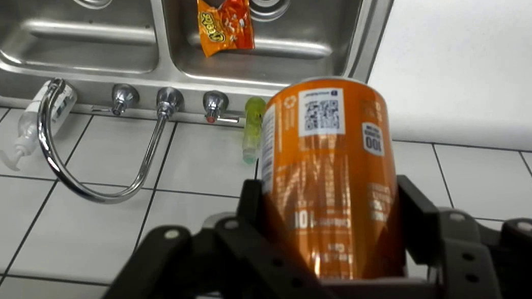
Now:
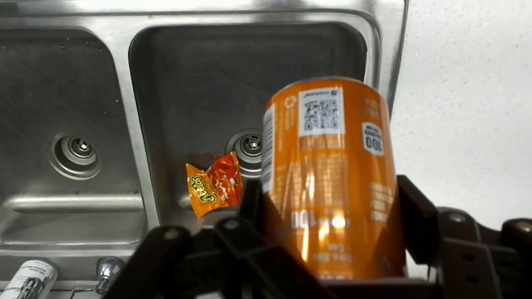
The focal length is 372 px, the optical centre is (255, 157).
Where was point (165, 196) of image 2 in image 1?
[176, 33]
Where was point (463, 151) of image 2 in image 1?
[474, 2]
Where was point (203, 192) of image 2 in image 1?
[213, 30]
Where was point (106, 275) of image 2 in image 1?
[121, 100]
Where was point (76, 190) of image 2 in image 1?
[89, 18]
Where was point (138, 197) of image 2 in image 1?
[150, 32]
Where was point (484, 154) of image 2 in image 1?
[495, 7]
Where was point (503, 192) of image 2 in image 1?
[503, 51]
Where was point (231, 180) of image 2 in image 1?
[240, 20]
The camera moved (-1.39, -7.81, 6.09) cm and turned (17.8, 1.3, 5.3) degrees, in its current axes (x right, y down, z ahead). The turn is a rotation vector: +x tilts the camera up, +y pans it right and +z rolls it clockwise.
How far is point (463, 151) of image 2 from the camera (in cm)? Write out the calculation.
Match in image 1: (474, 2)
Lens distortion: small
Without the rotation = (474, 2) rotated by (-17.8, -1.3, -5.3) degrees = (437, 110)
Shift in y = 110 - 151 = -41 px
Pixels from centre = 110 - 157 = -47 px
Depth = (focal length × move down - pixels from centre × move ahead) / shift = (372 × (-7.81) - (-47) × 6.09) / (-41) = (-2905.32 - (-286.23)) / (-41) = -2619.09 / (-41) = 63.9 cm
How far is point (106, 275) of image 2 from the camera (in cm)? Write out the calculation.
Match in image 1: (121, 100)
Lens distortion: small
Without the rotation = (121, 100) rotated by (-17.8, -1.3, -5.3) degrees = (111, 230)
Shift in y = 230 - 275 = -45 px
Pixels from centre = 230 - 157 = 73 px
Depth = (focal length × move down - pixels from centre × move ahead) / shift = (372 × (-7.81) - 73 × 6.09) / (-45) = (-2905.32 - 444.57) / (-45) = -3349.89 / (-45) = 74.4 cm
